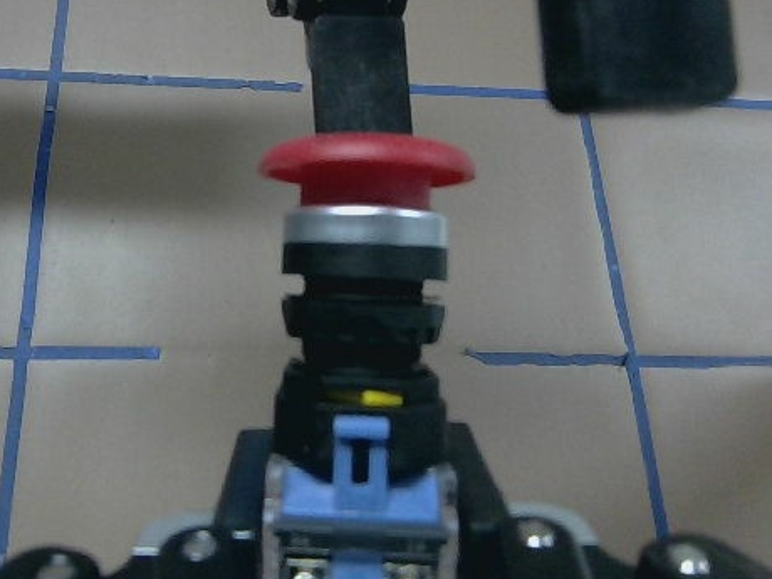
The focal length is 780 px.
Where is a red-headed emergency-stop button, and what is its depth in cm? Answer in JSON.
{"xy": [376, 168], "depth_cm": 14.4}
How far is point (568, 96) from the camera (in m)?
0.123
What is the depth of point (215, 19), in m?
0.718
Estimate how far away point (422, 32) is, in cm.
73.4
